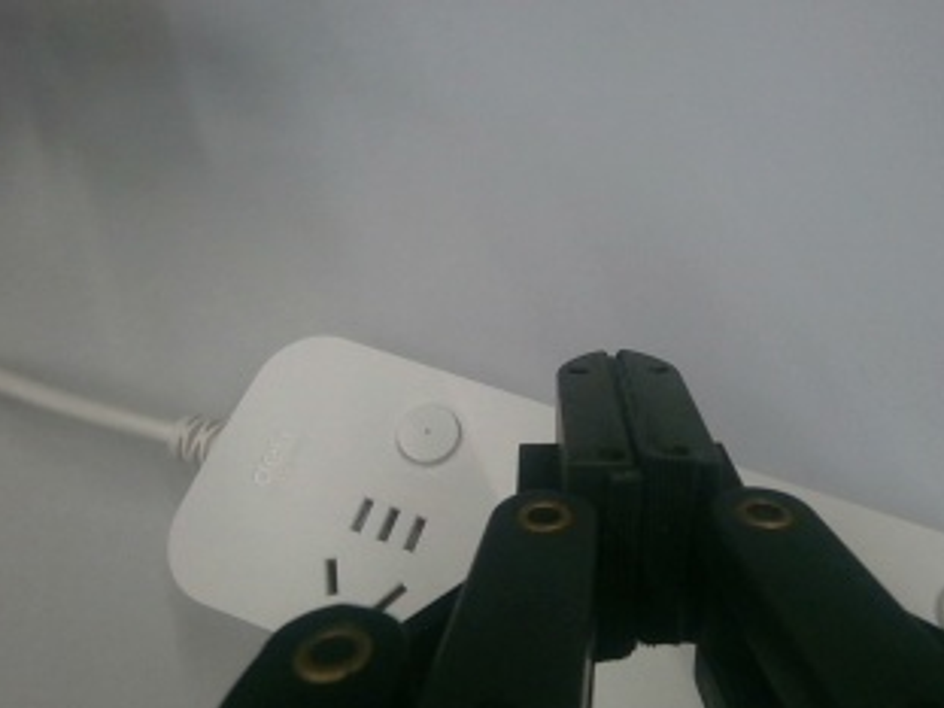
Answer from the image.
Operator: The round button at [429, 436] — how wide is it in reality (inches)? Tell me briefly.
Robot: The width across the round button at [429, 436] works out to 0.6 inches.
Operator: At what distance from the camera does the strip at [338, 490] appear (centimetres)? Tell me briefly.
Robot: In this image, the depth of the strip at [338, 490] is roughly 15.2 centimetres.
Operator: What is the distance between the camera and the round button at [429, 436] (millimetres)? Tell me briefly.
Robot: In this image, the depth of the round button at [429, 436] is roughly 156 millimetres.
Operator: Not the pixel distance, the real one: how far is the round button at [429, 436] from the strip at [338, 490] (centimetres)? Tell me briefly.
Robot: Between the round button at [429, 436] and the strip at [338, 490], the distance is 2.4 centimetres.
